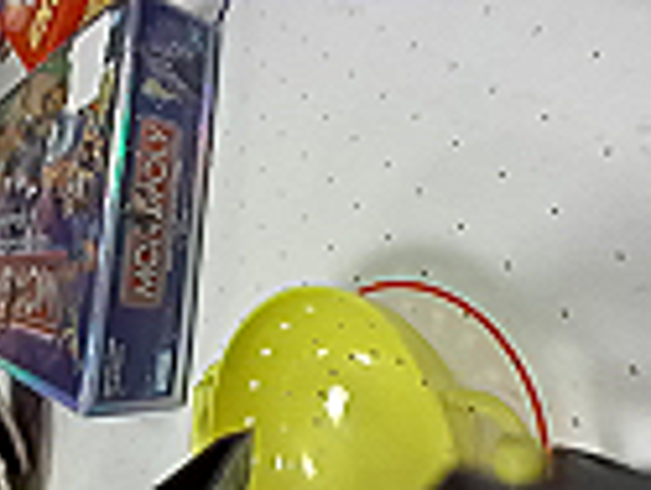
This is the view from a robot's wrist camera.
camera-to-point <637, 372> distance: 14.3 cm.
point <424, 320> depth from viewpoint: 19.7 cm.
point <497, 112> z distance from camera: 18.5 cm.
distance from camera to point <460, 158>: 19.3 cm.
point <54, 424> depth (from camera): 45.9 cm.
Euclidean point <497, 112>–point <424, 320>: 8.9 cm.
